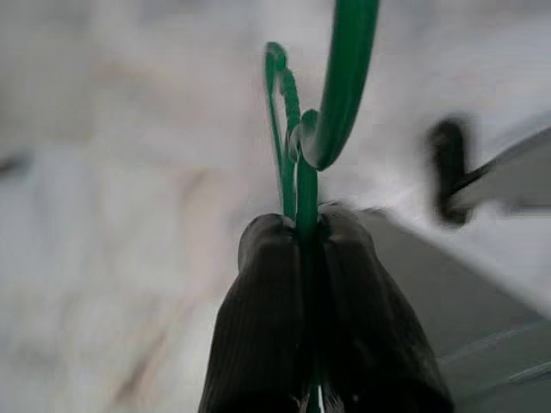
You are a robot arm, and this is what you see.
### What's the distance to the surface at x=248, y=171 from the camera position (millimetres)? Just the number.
624

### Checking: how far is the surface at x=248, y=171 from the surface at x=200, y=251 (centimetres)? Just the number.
18.2

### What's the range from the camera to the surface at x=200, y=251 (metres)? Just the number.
0.668

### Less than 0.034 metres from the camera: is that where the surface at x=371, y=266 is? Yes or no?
no

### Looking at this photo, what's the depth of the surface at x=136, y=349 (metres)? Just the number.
0.750

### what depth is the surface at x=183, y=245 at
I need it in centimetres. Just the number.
66.9

